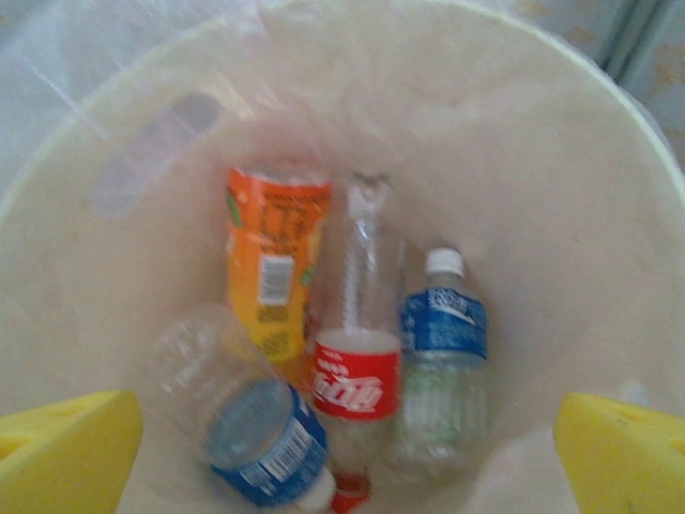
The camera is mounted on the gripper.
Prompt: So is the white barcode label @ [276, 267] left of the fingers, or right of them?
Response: Left.

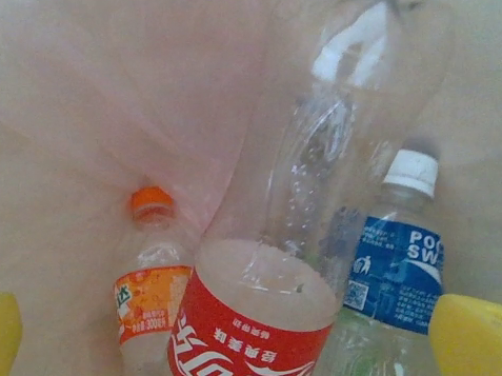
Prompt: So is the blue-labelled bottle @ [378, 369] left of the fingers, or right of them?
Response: Right.

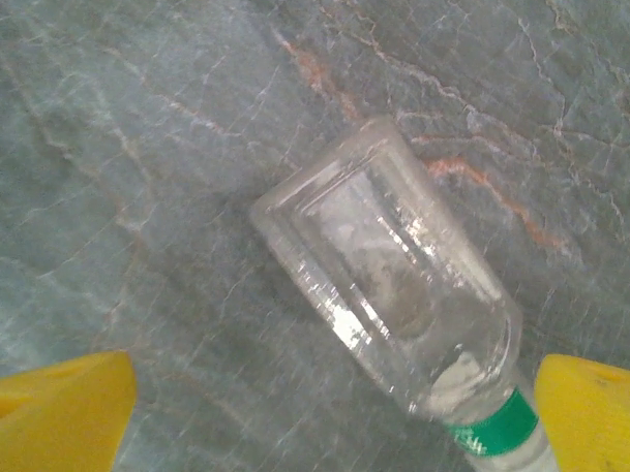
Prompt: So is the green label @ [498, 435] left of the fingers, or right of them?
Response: Right.

